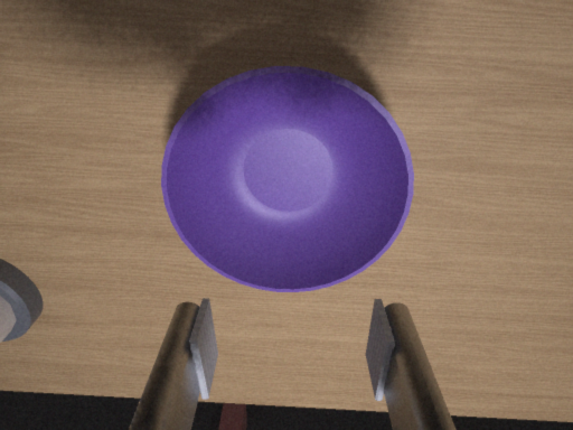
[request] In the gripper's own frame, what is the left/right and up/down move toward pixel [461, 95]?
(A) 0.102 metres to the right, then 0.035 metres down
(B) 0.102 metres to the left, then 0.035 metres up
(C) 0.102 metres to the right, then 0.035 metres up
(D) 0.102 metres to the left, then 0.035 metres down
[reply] C
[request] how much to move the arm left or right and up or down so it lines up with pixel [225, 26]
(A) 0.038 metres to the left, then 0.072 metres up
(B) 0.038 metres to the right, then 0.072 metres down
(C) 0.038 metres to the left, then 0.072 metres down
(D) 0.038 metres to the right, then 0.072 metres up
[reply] A
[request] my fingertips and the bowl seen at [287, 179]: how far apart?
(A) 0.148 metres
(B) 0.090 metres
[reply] A
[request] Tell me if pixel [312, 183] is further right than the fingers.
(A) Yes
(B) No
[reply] A
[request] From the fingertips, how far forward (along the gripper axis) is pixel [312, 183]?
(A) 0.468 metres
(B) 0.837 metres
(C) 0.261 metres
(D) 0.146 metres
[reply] D
